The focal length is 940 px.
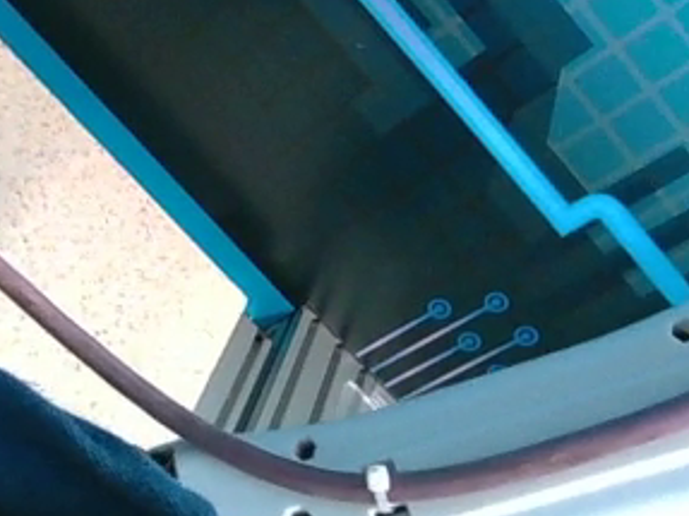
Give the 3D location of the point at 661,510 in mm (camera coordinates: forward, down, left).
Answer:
(222, 56, -69)

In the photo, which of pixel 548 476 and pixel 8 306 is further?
pixel 8 306

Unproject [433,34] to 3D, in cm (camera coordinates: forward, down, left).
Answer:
(63.2, -14.8, -5.7)

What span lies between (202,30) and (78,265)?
197 millimetres

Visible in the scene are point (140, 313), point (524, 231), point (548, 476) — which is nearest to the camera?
point (548, 476)

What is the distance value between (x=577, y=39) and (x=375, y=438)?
445 millimetres

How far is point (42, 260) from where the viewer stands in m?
0.561

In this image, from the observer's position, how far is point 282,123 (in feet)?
2.247

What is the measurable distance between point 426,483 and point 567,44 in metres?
0.455

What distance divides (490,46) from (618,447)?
44.9 centimetres

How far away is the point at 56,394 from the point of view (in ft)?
1.704

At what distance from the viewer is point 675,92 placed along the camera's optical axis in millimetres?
625

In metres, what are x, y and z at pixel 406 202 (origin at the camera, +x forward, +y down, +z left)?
(0.699, -0.041, -0.043)

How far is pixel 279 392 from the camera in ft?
2.254

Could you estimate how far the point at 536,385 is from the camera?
234 mm

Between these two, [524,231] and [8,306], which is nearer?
[8,306]

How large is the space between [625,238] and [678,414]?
0.481m

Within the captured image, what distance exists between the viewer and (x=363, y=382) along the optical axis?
2.543ft

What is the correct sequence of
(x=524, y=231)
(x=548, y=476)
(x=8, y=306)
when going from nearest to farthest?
1. (x=548, y=476)
2. (x=8, y=306)
3. (x=524, y=231)

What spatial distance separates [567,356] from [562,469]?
29 millimetres

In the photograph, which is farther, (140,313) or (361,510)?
(140,313)

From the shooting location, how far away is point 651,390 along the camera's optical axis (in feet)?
0.746

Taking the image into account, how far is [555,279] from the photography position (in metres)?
0.710
